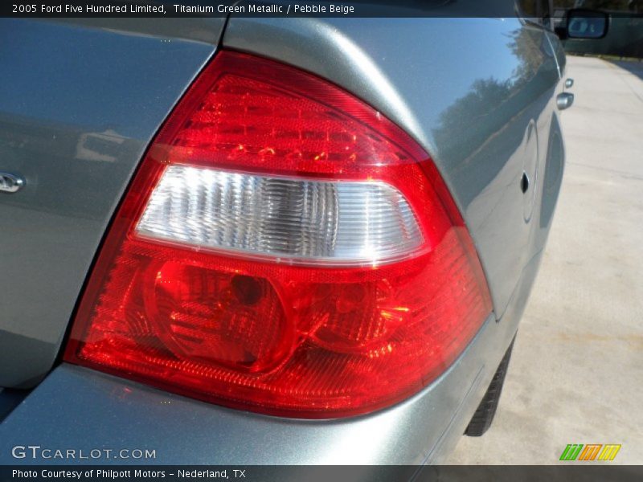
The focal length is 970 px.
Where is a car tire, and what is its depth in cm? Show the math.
Pixel: (489, 399)
Edges: (473, 436), (514, 337)
Size in pixels = √((514 − 473)² + (436 − 337)²) = 107 px
Actual size ≈ 25.0 cm
Depth = focal length × actual size / size in pixels = 970 × 25.0 / 107 = 226.6 cm
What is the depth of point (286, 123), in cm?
123.6
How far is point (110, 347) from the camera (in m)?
1.305
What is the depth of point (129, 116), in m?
1.225
